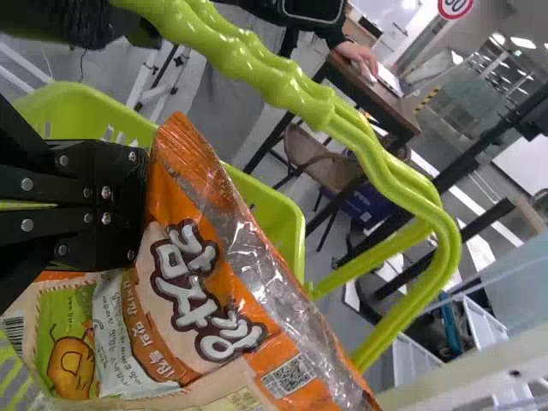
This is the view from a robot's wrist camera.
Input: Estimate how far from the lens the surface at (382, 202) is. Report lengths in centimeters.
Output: 230.2 centimeters.
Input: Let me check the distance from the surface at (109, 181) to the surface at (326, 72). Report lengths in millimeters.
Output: 929 millimeters.
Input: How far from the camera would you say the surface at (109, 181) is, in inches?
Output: 5.2 inches.
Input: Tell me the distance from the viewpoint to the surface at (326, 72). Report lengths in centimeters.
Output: 96.1 centimeters.
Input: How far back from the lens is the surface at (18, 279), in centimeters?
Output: 9.6 centimeters.
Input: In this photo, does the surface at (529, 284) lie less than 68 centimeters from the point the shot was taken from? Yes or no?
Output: No.
